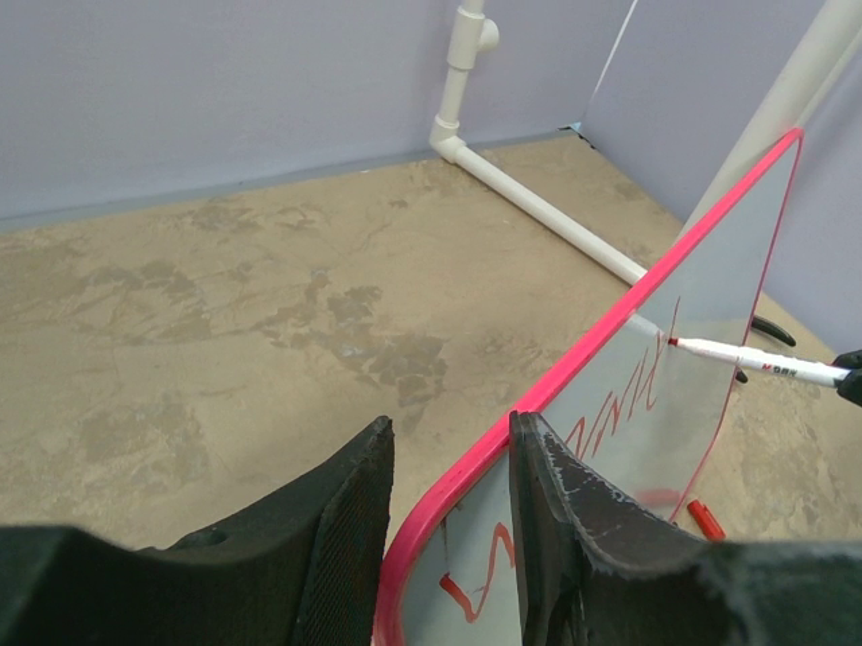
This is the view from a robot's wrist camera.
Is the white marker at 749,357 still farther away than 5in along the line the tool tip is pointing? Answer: nope
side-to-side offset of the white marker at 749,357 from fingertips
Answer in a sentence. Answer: I need to move sideways to line up with the white marker at 749,357, and the move is 13.2cm to the right.
